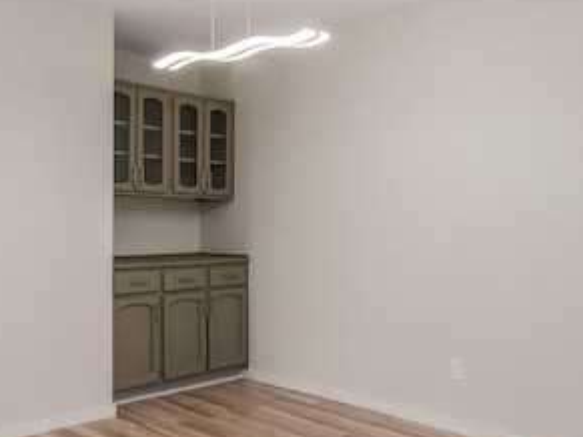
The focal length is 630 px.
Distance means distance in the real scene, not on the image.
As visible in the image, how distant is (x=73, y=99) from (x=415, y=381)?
281 cm

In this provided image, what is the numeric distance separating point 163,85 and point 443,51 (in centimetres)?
250

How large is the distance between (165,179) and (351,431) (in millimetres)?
2236

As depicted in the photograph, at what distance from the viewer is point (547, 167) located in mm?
3362

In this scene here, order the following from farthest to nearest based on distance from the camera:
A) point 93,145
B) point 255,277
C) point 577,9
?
point 255,277 → point 93,145 → point 577,9

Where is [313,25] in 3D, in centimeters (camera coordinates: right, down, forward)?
(16, -138, 448)

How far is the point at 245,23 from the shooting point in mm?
4489

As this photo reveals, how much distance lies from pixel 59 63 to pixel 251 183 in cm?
175

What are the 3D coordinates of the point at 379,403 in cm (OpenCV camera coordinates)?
(59, 124, 416)

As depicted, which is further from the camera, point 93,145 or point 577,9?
point 93,145

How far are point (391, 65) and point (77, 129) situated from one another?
81.3 inches

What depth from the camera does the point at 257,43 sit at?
8.59 ft

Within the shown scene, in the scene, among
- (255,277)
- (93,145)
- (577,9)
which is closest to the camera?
(577,9)

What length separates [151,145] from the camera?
466 centimetres

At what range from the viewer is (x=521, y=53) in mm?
3474

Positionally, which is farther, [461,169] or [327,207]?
[327,207]

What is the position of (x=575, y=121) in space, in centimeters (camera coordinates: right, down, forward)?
(150, -51, 326)

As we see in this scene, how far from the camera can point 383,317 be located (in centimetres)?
415

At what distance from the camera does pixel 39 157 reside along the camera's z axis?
12.5ft

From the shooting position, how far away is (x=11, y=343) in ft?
12.1

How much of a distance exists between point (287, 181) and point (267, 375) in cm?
154

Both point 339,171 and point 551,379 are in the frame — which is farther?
point 339,171

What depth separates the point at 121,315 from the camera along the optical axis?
428 centimetres
